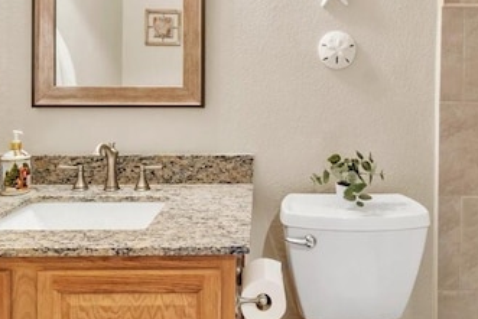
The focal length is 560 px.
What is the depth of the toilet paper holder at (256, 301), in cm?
130.4
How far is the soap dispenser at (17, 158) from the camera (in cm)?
176.1
